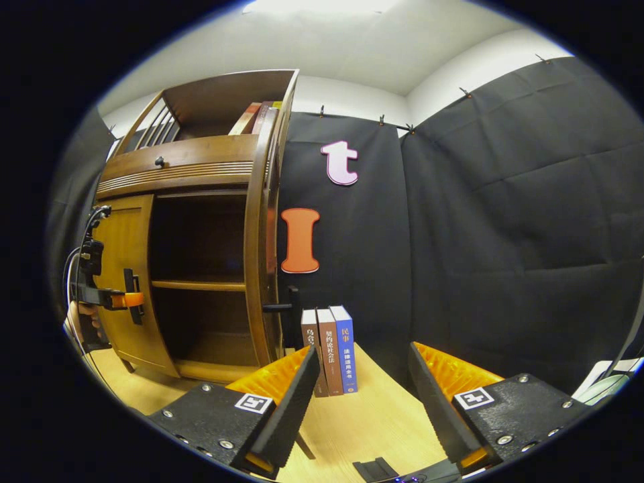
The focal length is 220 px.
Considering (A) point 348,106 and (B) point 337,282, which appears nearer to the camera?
(B) point 337,282

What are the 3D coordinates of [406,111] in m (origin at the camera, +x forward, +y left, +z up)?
(1.927, -0.907, 1.738)

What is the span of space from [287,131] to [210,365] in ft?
4.24

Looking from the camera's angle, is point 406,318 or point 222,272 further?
point 406,318

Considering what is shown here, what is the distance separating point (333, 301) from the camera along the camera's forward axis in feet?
3.37

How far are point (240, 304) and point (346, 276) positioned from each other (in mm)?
528

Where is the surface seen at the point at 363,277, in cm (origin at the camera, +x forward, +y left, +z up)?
(104.8, -20.8, -20.5)

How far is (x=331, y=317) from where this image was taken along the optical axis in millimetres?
511

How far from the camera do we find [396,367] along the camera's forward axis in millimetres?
985

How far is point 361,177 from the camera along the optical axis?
1.12 meters

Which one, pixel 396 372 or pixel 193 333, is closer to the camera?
pixel 193 333

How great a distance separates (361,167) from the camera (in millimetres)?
1127

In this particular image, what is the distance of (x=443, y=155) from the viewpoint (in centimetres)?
89.1

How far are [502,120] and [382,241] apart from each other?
2.969ft

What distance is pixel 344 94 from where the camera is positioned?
5.946ft

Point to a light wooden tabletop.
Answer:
[367,416]

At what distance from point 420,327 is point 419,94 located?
8.544 feet

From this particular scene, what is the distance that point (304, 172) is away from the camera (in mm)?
1077
